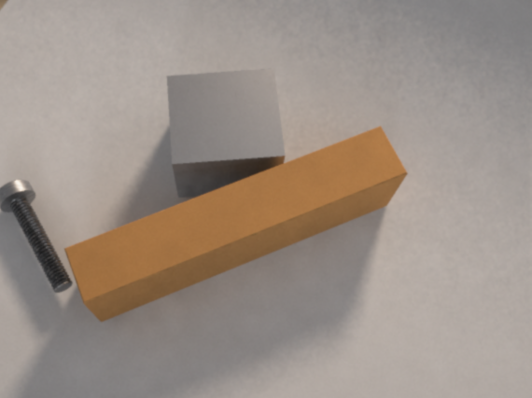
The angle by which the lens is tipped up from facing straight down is 22°.
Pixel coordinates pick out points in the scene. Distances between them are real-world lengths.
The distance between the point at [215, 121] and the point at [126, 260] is 10cm.
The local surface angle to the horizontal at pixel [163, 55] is 0°.
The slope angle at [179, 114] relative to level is 0°.
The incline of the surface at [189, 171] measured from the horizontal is 90°.
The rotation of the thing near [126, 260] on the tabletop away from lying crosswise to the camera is 24°.
